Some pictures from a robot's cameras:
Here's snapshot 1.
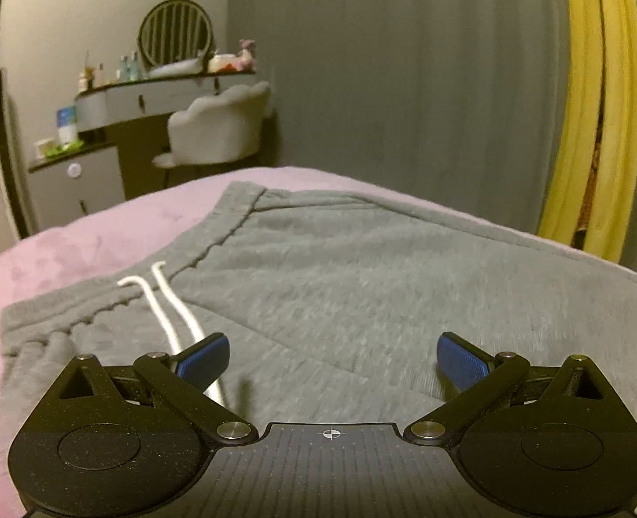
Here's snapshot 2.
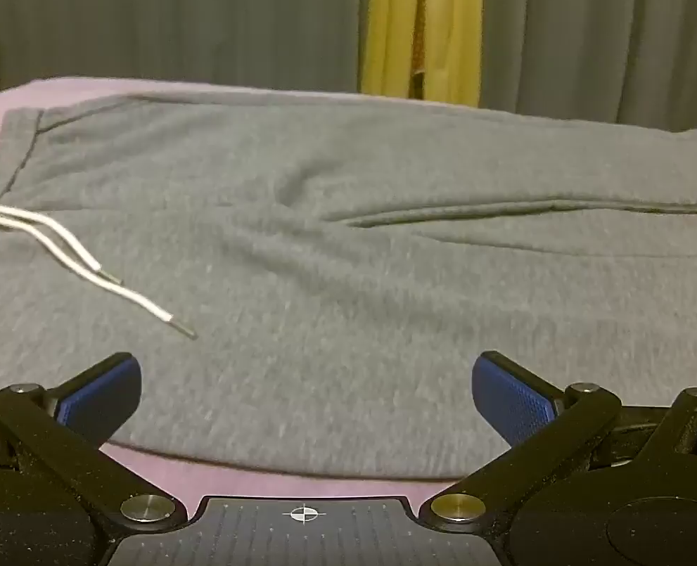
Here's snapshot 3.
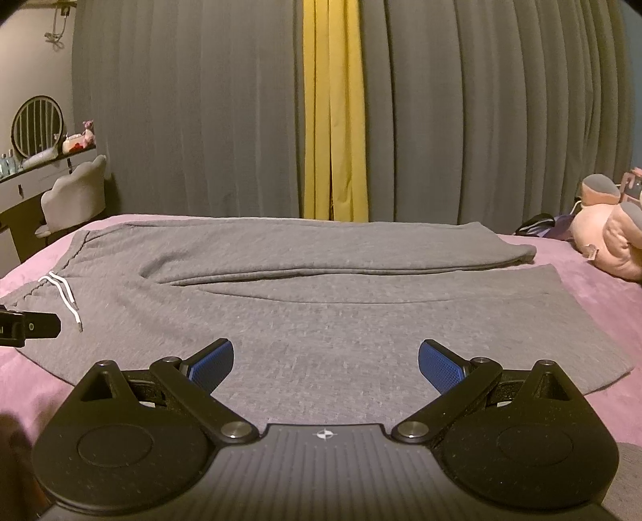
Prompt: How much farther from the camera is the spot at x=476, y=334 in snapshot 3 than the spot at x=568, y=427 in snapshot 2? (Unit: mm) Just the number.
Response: 196

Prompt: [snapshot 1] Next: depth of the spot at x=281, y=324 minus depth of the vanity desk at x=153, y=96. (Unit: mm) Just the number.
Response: -1058

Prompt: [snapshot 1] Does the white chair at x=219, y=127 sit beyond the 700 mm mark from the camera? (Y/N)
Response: Y

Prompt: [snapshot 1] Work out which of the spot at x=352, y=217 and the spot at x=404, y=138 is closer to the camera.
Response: spot at x=352, y=217

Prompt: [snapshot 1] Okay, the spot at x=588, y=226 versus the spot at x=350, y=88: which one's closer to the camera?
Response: spot at x=588, y=226

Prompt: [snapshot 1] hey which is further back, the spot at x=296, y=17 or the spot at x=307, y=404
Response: spot at x=296, y=17

